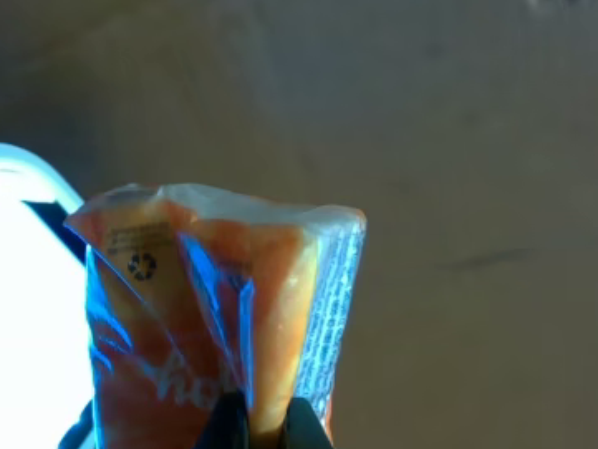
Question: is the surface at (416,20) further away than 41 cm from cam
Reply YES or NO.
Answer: NO.

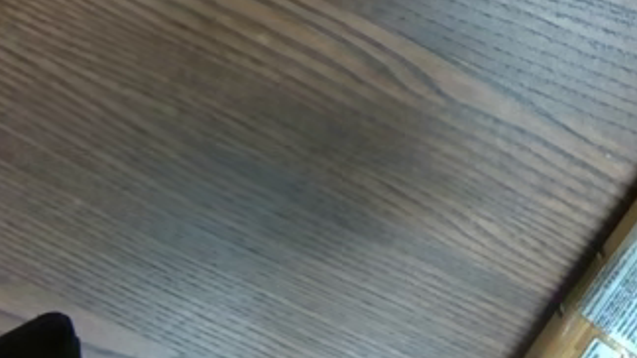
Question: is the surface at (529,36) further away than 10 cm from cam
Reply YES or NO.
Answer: YES.

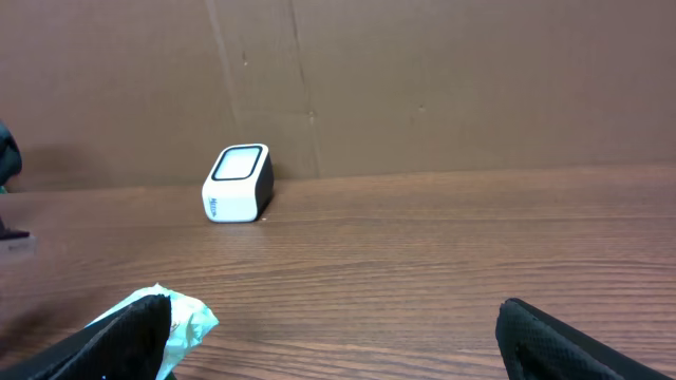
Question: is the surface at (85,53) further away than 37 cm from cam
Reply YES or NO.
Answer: YES.

